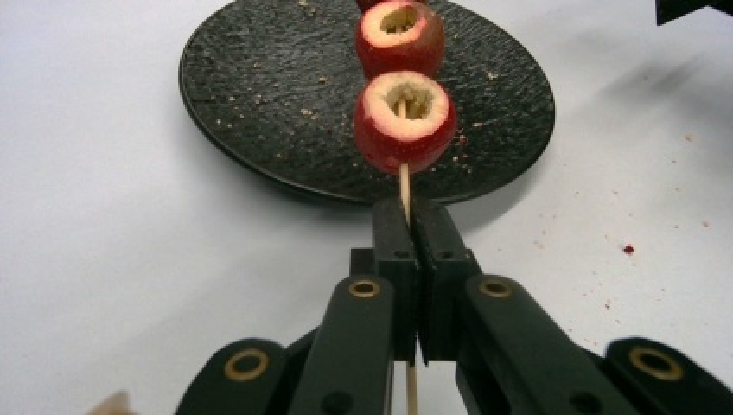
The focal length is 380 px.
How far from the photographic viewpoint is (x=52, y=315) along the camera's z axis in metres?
0.135

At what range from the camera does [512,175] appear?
6.82 inches

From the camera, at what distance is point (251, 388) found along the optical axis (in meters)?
0.052

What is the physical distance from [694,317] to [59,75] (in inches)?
13.59

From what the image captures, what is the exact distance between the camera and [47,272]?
0.472 ft

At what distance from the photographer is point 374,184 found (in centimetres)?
16.4

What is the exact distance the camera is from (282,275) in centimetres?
15.4

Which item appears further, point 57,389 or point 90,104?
point 90,104

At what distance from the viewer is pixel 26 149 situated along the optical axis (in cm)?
17.8

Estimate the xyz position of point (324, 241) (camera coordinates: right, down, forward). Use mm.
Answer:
(-19, 15, 166)

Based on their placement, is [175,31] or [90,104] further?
[175,31]

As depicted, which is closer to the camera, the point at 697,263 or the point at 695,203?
the point at 697,263

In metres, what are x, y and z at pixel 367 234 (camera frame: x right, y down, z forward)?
(0.000, 0.012, 0.170)

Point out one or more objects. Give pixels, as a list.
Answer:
- thin wooden skewer (403, 189)

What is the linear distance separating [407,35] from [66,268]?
153 mm

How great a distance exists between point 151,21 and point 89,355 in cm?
22.5

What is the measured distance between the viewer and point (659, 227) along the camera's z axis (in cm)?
19.4

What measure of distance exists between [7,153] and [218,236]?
11.3 cm
